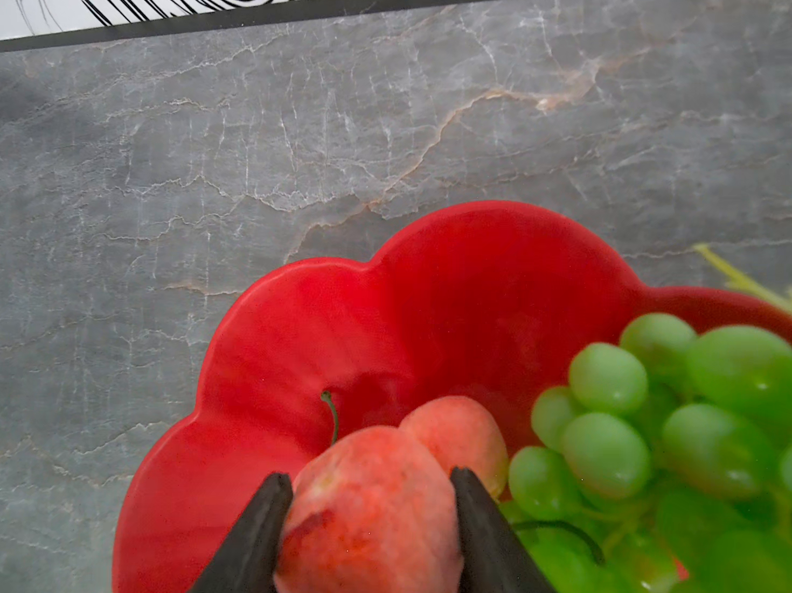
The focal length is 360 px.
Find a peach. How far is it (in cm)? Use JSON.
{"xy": [369, 550], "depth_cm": 6.8}
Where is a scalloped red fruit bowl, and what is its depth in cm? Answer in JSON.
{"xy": [484, 295], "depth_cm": 14.1}
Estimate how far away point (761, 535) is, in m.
0.073
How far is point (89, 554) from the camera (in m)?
0.202
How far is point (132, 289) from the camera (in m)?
0.232
